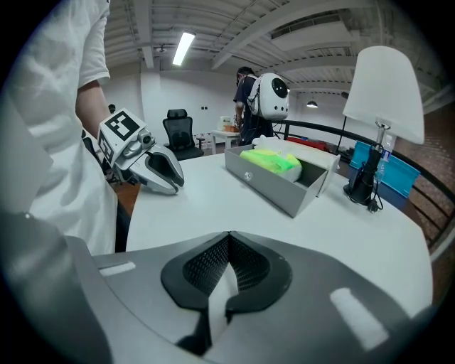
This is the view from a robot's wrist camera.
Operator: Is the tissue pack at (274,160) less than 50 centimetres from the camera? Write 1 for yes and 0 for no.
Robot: 1
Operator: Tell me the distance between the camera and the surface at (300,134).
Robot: 354.6 centimetres.
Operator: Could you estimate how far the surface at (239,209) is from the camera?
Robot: 18.4 centimetres.
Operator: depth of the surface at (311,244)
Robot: 11.6 centimetres.
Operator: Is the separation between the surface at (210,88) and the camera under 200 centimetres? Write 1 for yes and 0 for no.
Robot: 0
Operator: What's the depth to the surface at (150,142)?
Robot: 18.8 centimetres.
